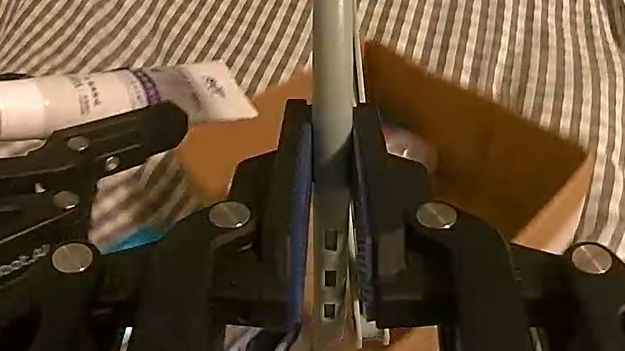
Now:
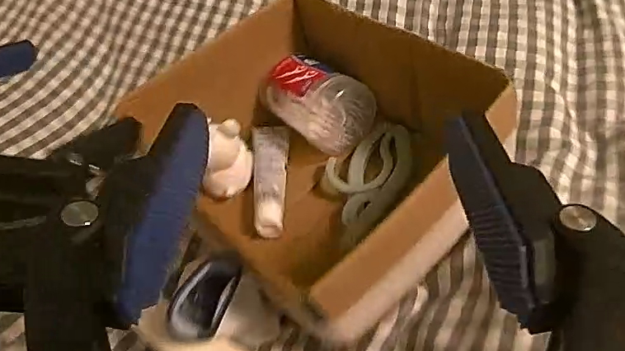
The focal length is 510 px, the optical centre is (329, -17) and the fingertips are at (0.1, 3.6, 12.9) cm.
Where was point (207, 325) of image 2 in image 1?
out of view
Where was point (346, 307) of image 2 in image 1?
out of view
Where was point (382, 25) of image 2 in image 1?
[450, 84]
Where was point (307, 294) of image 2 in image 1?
out of view
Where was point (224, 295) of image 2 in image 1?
out of view
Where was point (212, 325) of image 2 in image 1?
out of view
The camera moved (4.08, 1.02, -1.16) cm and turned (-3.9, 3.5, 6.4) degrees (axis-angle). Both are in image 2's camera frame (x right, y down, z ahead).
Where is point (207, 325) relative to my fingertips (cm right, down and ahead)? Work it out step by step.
Match in image 1: out of view, so can't triangulate
Estimated depth: about 23.1 cm
Right of the camera: about -6.8 cm
Down from the camera: about 19.0 cm
From the fingertips = (right, down, depth) - fingertips = (-6.8, 19.0, 23.1) - (0.1, 3.6, 12.9) = (-6.9, 15.4, 10.2) cm
Between the fingers? no
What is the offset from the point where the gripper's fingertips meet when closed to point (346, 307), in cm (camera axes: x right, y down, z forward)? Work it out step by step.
Match in image 1: out of view, so can't triangulate
Estimated depth: about 23.2 cm
Right of the camera: about 0.9 cm
Down from the camera: about 17.3 cm
From the fingertips = (right, down, depth) - fingertips = (0.9, 17.3, 23.2) - (0.1, 3.6, 12.9) = (0.8, 13.7, 10.3) cm
Between the fingers? no
